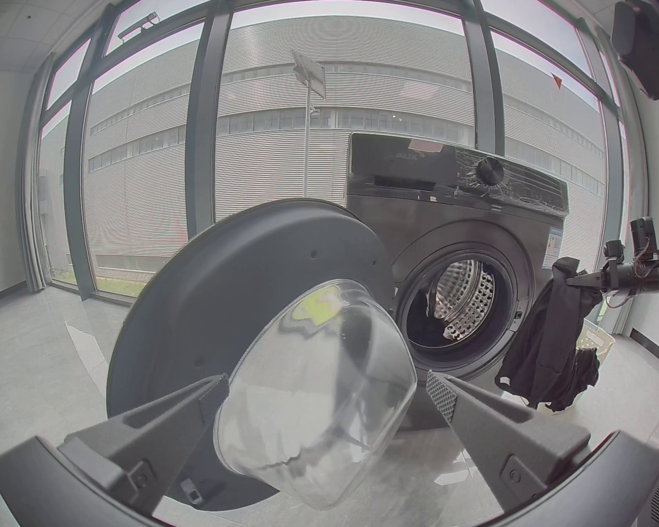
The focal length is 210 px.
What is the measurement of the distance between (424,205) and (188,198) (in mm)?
1105

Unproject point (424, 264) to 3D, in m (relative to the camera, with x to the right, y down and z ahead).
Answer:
(0.201, 0.001, 0.425)

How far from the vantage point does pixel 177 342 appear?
0.11 meters

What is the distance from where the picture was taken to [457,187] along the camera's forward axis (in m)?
0.36

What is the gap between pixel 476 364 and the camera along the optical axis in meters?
0.49

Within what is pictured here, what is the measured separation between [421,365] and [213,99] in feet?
4.75

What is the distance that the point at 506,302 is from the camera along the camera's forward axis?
439 millimetres

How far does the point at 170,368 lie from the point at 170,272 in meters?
0.06

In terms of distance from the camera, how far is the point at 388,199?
1.261 feet

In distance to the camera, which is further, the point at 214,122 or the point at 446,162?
the point at 214,122

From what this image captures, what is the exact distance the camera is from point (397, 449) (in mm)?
509

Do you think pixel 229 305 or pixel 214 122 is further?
pixel 214 122

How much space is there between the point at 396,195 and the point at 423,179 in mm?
59

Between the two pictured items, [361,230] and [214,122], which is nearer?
[361,230]

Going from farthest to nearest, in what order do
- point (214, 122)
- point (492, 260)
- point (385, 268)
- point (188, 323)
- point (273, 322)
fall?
point (214, 122)
point (492, 260)
point (385, 268)
point (273, 322)
point (188, 323)

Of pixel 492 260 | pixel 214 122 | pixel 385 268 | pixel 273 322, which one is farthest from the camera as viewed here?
pixel 214 122

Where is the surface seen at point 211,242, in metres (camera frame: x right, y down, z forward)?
(-0.079, -0.015, 0.130)

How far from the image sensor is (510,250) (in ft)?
1.32

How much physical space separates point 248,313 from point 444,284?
76.8cm

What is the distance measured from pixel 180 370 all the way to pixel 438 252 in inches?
18.12

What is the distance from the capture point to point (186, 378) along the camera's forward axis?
11.5cm

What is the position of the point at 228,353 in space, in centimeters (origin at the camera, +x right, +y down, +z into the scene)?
(-7.6, 6.8, 14.1)

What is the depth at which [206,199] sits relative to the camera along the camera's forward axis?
101.8 centimetres
